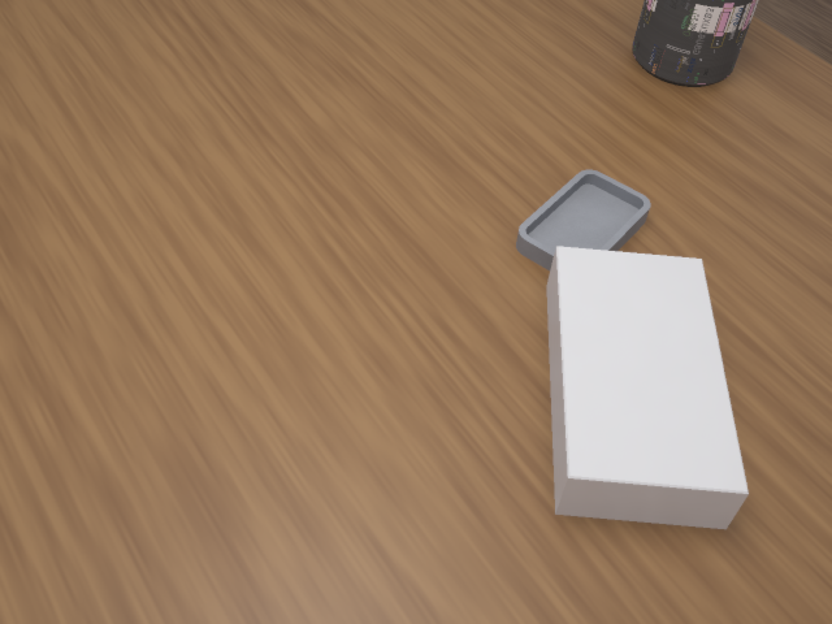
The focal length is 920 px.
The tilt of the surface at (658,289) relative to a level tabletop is 0 deg.
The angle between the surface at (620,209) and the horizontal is 0 deg.
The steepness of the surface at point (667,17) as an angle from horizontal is 90 deg.
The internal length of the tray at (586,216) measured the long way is 3 inches.
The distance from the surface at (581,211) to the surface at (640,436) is 7 inches.
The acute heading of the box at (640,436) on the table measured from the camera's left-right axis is 86 deg.
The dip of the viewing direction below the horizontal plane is 48 deg.
